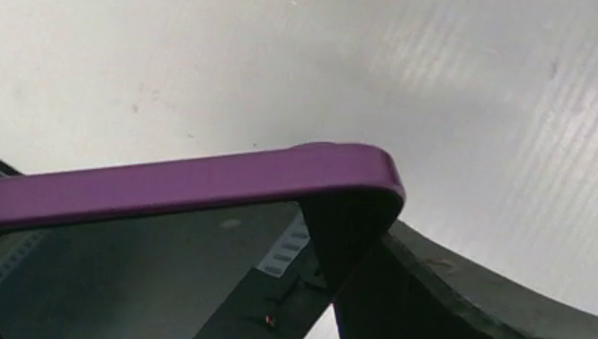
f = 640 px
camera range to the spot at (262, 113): 31.8 cm
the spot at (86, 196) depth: 9.1 cm
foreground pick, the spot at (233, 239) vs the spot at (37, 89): The spot at (233, 239)
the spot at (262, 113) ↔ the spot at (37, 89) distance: 14.0 cm
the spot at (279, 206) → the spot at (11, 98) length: 31.5 cm
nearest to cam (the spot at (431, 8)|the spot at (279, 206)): The spot at (279, 206)
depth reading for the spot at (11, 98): 36.0 cm
